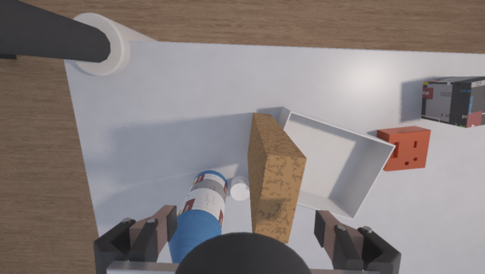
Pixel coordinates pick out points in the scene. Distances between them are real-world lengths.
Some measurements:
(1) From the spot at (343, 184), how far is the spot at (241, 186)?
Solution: 8.0 inches.
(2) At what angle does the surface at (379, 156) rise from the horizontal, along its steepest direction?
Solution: 90°.
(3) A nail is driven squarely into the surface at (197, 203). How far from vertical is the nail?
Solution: 90°.
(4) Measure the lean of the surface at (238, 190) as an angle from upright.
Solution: 90°.
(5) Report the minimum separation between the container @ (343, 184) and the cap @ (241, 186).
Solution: 0.6 inches.
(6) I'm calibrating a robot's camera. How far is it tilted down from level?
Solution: 74°.
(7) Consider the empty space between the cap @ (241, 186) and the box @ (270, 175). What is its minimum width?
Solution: 1.7 inches.
